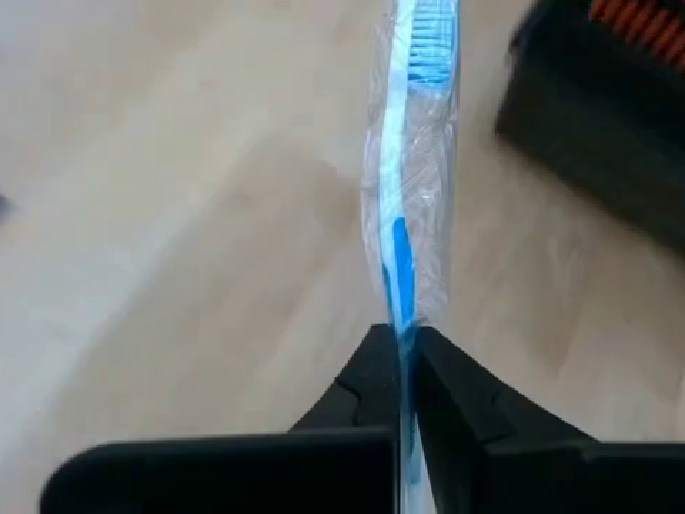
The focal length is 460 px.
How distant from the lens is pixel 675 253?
0.603ft

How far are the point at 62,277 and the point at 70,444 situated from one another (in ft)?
0.17

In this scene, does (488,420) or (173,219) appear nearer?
(488,420)

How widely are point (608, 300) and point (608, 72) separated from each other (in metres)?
0.11

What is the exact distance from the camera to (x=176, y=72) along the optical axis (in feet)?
0.60

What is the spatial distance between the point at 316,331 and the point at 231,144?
3.05 inches

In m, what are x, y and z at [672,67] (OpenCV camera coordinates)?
(0.153, -0.088, 0.206)

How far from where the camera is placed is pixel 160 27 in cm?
18.9

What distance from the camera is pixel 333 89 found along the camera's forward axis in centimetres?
19.2

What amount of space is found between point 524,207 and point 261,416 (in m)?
0.13

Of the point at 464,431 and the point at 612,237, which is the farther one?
the point at 612,237

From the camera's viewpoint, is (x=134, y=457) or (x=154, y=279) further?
(x=154, y=279)

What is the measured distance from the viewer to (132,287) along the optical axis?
0.15 metres

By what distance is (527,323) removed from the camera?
171mm

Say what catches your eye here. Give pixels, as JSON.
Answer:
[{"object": "clear wrapper", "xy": [407, 186]}]

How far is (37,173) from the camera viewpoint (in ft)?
0.53

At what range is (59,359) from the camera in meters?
0.14

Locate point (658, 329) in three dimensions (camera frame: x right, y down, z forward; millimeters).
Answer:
(127, 29, 178)
